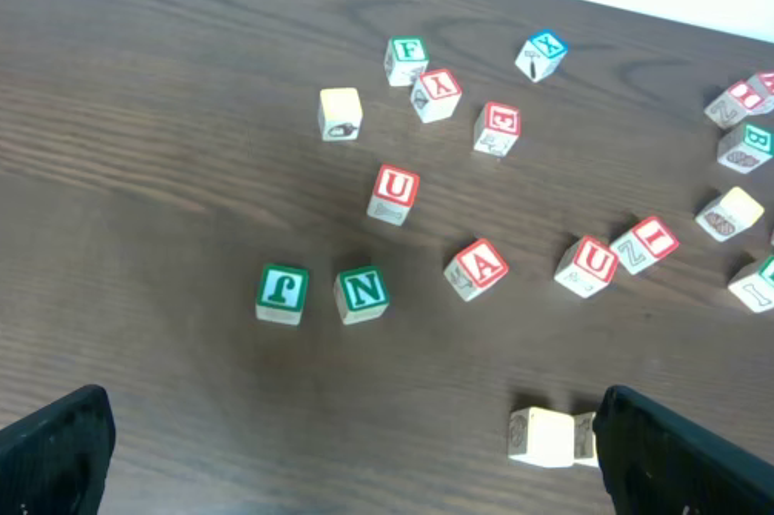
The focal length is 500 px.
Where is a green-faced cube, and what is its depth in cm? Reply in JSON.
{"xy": [282, 279], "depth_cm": 33.1}
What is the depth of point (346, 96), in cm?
40.5
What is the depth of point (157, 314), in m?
0.340
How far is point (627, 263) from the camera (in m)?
0.403
